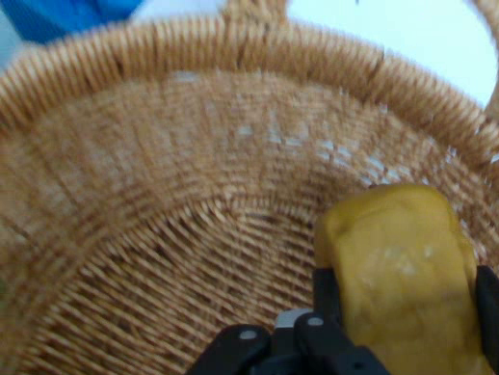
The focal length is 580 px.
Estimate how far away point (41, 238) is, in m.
0.230
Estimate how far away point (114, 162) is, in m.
0.230
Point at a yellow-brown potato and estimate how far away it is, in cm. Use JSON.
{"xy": [405, 280], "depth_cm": 17.5}
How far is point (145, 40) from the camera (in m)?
0.191
